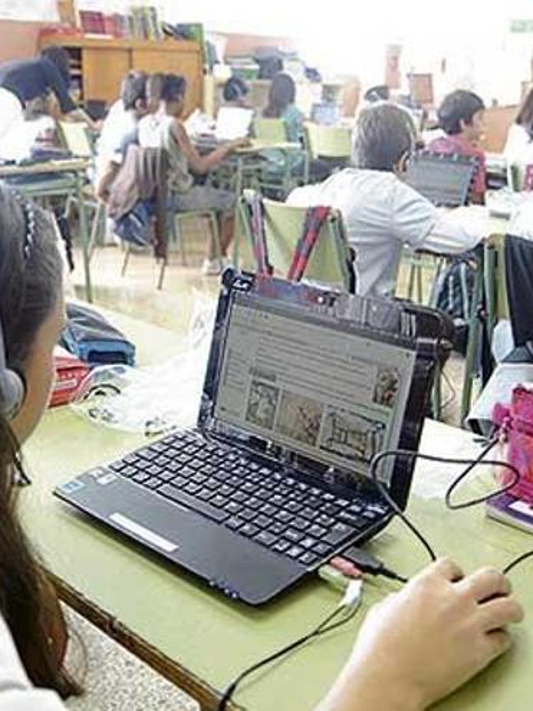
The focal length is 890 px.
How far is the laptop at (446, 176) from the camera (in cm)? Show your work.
Opposite edges: (405, 173), (473, 187)
Real span: about 28.9 cm
Span in the image = sqrt((473 - 405)^2 + (187 - 173)^2) = 69 px
Depth = focal length * real span / span in the image = 890 * 28.9 / 69 = 372.8 cm
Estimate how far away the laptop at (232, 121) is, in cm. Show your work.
Opposite edges: (215, 123), (252, 123)
Real span: about 26.7 cm
Span in the image = 252 - 215 = 37 px
Depth = focal length * real span / span in the image = 890 * 26.7 / 37 = 642.2 cm
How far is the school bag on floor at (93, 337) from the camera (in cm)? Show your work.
Opposite edges: (65, 313), (134, 363)
Real span: about 14.0 cm
Span in the image = sqrt((134 - 65)^2 + (363 - 313)^2) = 85 px
Depth = focal length * real span / span in the image = 890 * 14.0 / 85 = 146.6 cm
